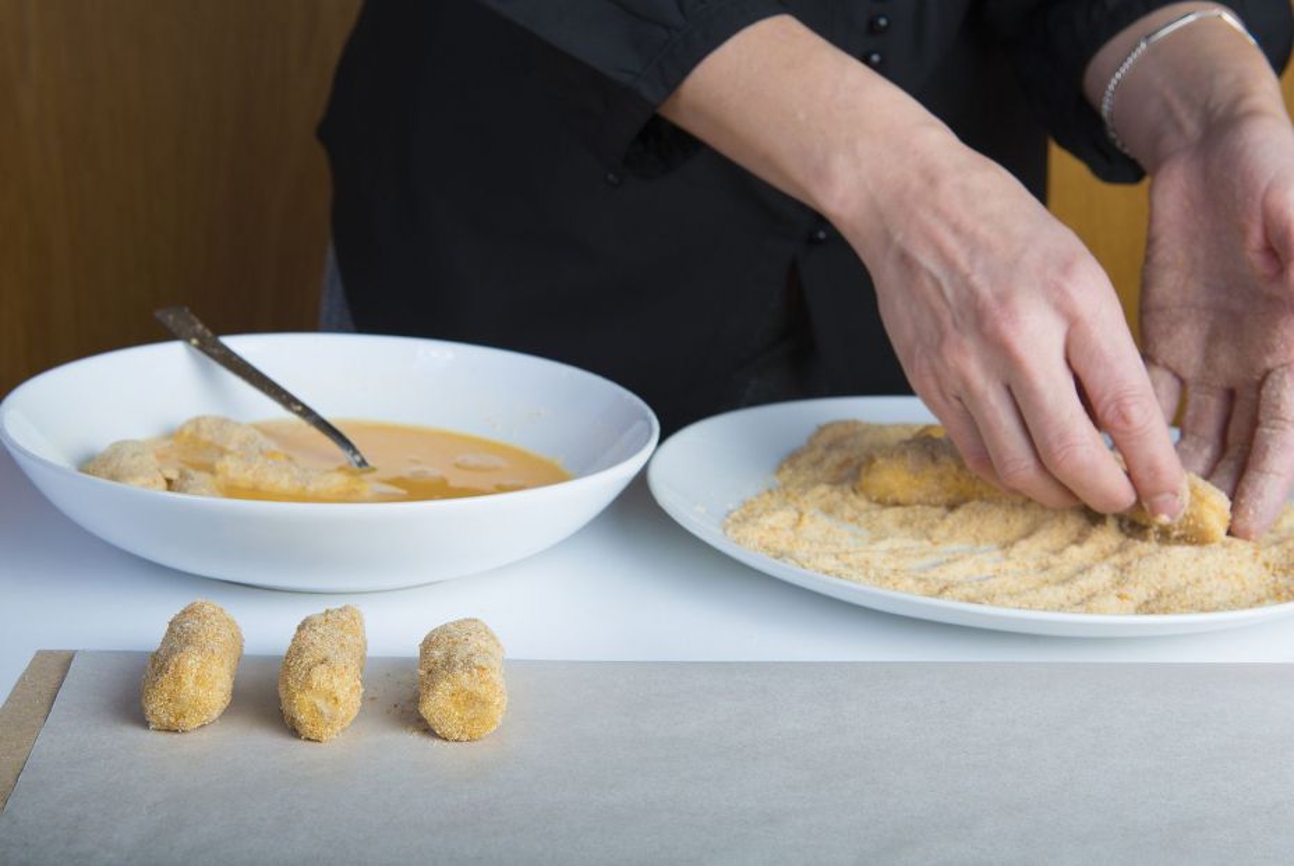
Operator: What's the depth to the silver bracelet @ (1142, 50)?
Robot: 87.1cm
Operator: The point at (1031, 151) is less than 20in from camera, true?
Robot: nope
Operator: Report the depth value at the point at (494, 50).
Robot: 99.9cm
